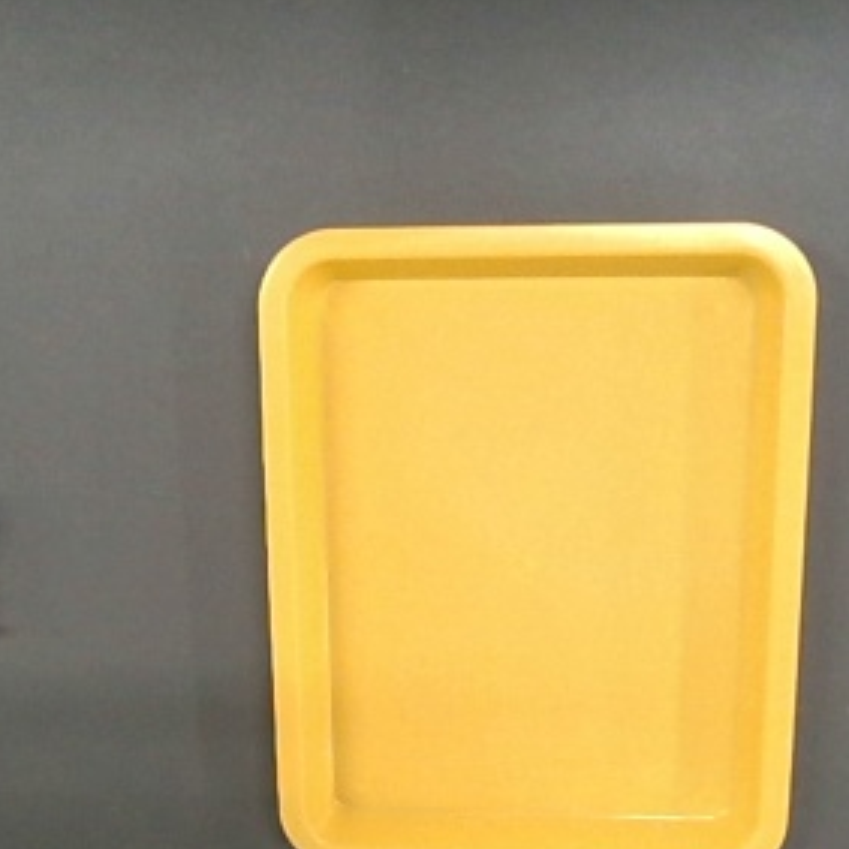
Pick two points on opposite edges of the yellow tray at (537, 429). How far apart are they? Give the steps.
Real size ≈ 26.5 cm
Opposite edges: (269, 553), (802, 553)
Size in pixels = 802 − 269 = 533 px
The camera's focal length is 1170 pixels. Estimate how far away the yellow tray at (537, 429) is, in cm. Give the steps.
Distance from the camera = focal length × real size / size in pixels = 1170 × 26.5 / 533 = 58.2 cm
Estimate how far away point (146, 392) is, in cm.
61.5
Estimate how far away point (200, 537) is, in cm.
62.8
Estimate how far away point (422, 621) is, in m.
0.621
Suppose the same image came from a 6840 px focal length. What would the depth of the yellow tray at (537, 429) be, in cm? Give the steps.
Distance from the camera = focal length × real size / size in pixels = 6840 × 26.5 / 533 = 340.1 cm
